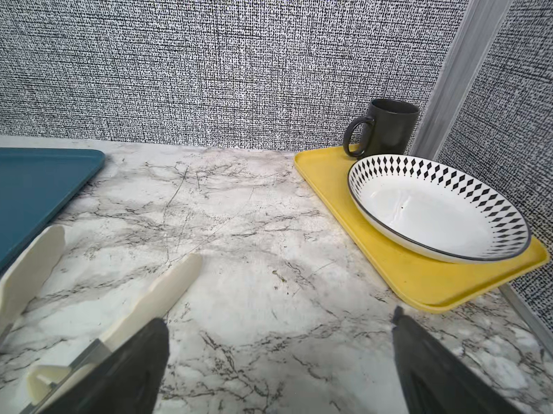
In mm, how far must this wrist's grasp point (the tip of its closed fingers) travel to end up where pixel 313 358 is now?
112

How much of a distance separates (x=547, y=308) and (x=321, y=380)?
0.962 feet

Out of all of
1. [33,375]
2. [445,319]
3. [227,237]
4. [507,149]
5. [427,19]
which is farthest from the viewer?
[427,19]

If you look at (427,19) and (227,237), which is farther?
(427,19)

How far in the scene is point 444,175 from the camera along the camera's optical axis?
34.7 centimetres

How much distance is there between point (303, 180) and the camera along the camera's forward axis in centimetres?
37.4

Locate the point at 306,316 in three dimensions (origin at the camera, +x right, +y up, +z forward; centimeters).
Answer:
(2.7, -9.1, 21.0)

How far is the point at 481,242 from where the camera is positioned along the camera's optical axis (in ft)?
0.88

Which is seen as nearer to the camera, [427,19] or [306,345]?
[306,345]

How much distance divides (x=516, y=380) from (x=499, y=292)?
83mm

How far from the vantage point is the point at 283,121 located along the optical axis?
0.44 meters

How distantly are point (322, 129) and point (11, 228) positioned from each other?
0.46m

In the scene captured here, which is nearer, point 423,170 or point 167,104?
point 423,170

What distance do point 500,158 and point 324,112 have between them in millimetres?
275

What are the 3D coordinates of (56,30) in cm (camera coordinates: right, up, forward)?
(-36.6, 27.5, 38.5)

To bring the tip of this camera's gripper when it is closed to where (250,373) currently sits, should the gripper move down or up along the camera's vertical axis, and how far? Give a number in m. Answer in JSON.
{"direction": "down", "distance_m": 0.068}

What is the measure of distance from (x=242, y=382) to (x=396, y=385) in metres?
0.11

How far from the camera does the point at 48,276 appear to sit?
0.753ft

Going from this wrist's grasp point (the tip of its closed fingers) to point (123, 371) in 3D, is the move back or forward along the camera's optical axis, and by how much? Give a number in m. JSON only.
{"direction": "back", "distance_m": 0.024}

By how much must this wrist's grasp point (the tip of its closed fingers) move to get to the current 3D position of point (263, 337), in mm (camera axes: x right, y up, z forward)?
(-13, -53, 99)

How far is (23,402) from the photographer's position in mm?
161

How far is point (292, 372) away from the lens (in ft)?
0.58

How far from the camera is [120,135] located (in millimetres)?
465

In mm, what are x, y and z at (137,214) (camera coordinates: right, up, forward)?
(-176, -9, 299)

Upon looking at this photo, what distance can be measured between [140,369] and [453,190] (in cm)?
40.6

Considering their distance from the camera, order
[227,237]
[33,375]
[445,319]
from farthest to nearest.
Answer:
[227,237], [445,319], [33,375]

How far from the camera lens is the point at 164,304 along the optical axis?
206 millimetres
